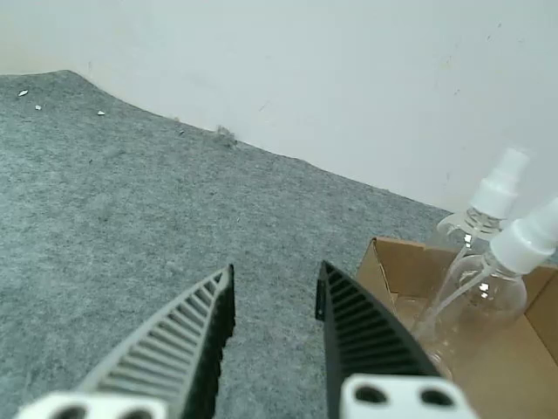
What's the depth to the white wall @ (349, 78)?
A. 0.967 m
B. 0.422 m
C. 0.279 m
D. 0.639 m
B
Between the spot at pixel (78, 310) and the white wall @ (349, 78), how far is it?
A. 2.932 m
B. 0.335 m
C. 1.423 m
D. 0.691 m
B
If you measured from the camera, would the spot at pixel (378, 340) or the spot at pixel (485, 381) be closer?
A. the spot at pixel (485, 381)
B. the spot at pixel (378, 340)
B
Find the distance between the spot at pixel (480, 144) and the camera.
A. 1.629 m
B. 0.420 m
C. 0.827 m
B
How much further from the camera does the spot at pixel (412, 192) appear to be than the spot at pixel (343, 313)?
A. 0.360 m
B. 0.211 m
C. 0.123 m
A
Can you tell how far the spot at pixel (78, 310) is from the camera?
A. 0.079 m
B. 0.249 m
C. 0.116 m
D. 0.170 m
B
